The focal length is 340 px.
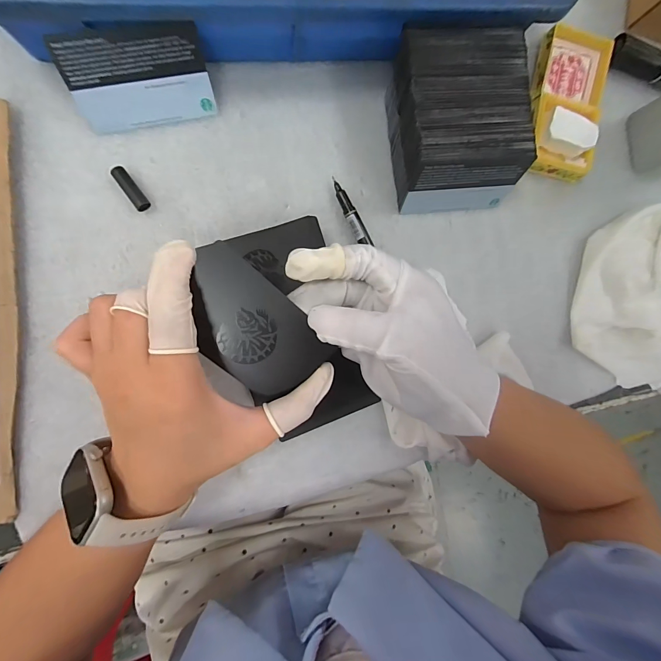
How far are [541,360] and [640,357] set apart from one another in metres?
0.09

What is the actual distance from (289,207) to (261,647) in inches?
11.78

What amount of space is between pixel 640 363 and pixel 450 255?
0.642 ft

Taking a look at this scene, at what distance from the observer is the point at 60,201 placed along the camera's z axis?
23.3 cm

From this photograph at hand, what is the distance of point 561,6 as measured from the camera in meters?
0.22

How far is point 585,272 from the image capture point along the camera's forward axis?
29.2 cm

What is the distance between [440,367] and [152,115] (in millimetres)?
256

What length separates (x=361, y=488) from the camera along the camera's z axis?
0.43 metres

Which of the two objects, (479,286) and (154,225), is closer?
(154,225)

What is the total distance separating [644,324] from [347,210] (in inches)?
10.61

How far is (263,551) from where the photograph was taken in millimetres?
386

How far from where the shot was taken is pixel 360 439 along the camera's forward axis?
277mm

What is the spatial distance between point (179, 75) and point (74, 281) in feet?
0.51

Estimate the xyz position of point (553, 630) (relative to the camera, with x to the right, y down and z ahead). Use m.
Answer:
(0.134, 0.181, 0.206)

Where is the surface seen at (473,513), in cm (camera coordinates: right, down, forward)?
(47.8, 61.1, 114.9)

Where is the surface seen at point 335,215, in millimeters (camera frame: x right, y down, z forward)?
(4, -90, 267)

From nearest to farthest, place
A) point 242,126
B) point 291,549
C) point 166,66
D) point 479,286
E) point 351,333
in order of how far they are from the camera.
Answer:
1. point 351,333
2. point 166,66
3. point 242,126
4. point 479,286
5. point 291,549

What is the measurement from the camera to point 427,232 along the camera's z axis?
0.28 meters

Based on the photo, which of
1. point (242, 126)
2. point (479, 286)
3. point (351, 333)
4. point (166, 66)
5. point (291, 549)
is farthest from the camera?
point (291, 549)

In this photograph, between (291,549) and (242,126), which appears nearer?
(242,126)

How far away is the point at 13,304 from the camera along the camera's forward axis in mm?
229

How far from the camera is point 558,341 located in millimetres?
297

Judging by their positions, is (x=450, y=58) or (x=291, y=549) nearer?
(x=450, y=58)
